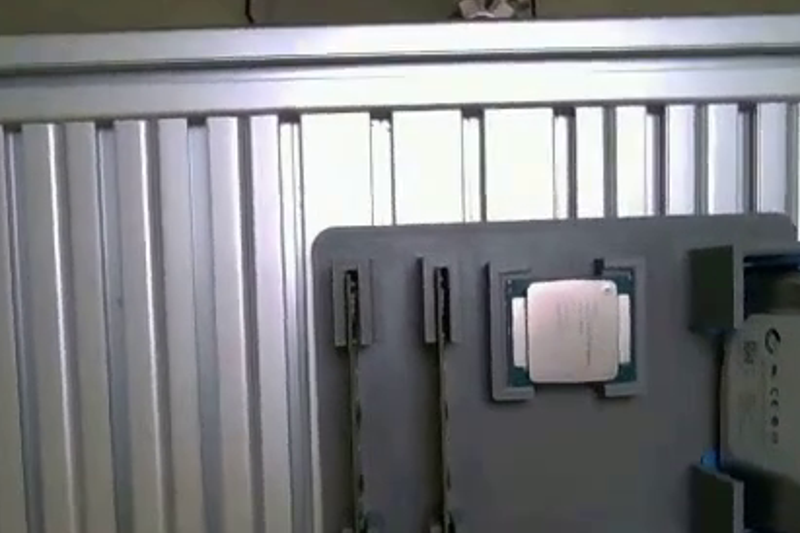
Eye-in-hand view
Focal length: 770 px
Q: Is the square silver processor chip @ <573, 312> thinner than 84 mm across? Write 1 for yes and 0 for no.
A: 1
Q: where is the grey plastic holder block @ <559, 475> relative to the square silver processor chip @ <573, 312> in camera left/right, up/down, forward/back terms? Use mm.
A: left by 1 mm, down by 70 mm, forward by 18 mm
